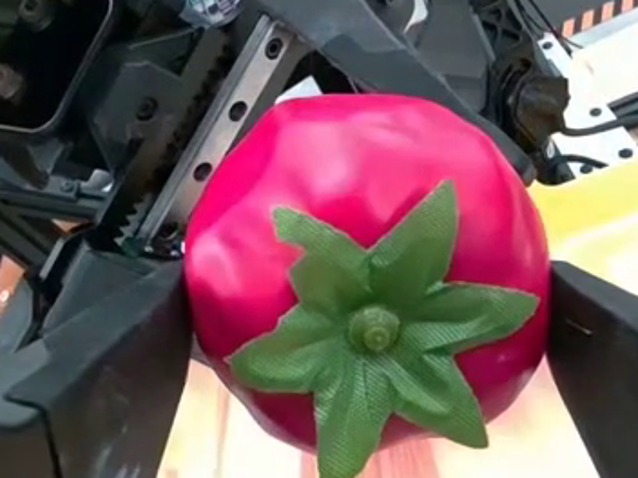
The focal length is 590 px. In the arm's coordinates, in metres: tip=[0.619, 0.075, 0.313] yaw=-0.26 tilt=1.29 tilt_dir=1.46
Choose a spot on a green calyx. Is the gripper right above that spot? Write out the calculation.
Green calyx: at (363, 330)
Going straight down, the gripper lands at: (368, 290)
Gap right in the picture ~ 0.005 m
Gap up in the picture ~ -0.022 m
Picture right, in the arm's axes = (cos(yaw), sin(yaw)) = (cos(-0.26), sin(-0.26)) = (0.966, -0.257)
Picture up, in the arm's axes = (-sin(yaw), cos(yaw)) = (0.257, 0.966)
Move = gap right * picture right + gap up * picture up = 0.005 * (0.966, -0.257) + (-0.022) * (0.257, 0.966) = (-0.001, -0.023) m
Goal = tip + move = (0.619, 0.075) + (-0.001, -0.023) = (0.618, 0.052) m
Distance to move = sqrt((-0.001)**2 + (-0.023)**2) = 0.023 m
Lined up (within 0.02 m)? 0.023 >= 0.02, so no
